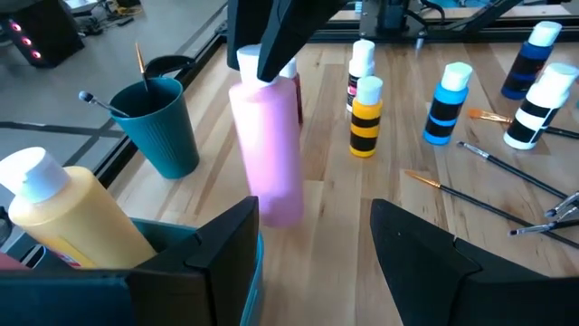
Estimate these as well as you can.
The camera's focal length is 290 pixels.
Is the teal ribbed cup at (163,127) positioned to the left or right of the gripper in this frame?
Left
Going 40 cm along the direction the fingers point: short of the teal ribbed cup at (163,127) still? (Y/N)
N
